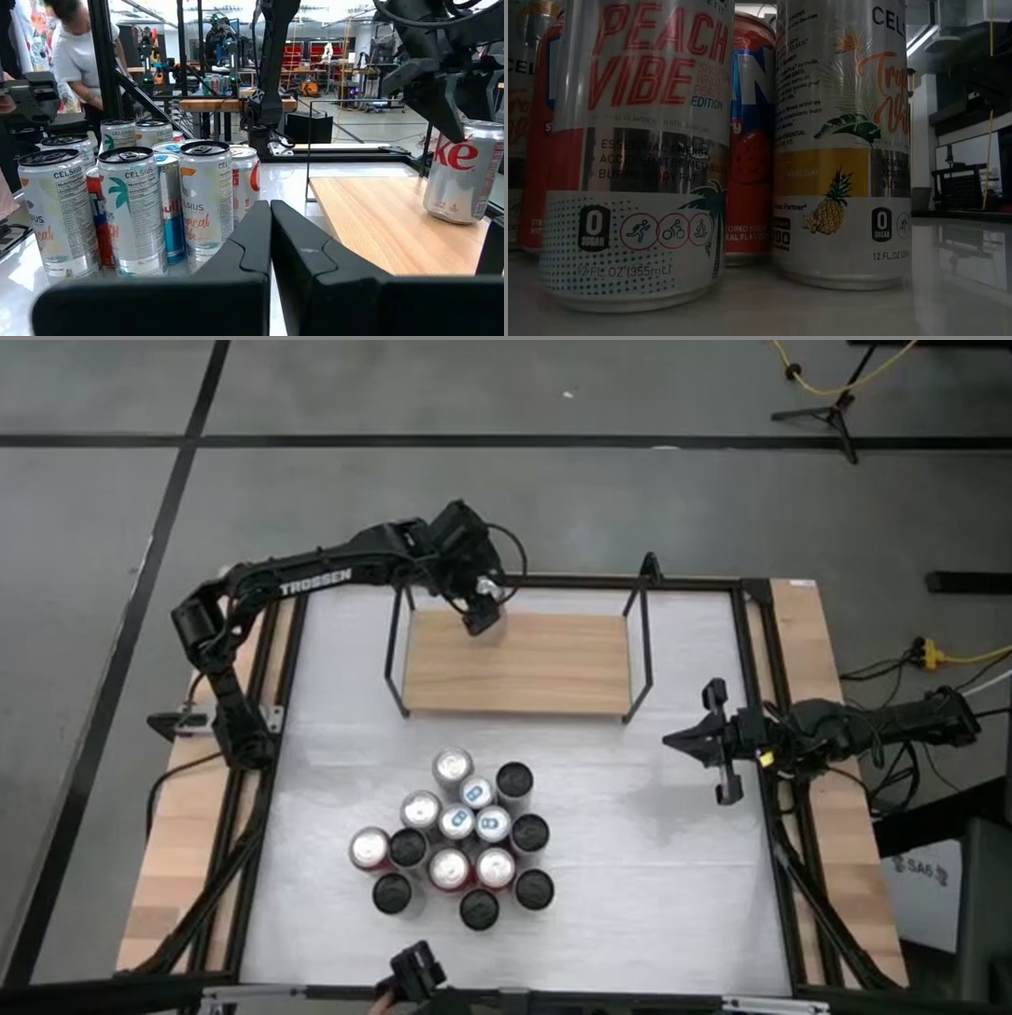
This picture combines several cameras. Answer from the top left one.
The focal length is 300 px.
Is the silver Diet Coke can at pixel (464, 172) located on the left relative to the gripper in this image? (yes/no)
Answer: no
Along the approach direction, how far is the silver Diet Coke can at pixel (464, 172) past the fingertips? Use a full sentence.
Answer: Along the gripper's pointing direction, the silver Diet Coke can at pixel (464, 172) lies ahead of the fingertips by 24.0 centimeters.
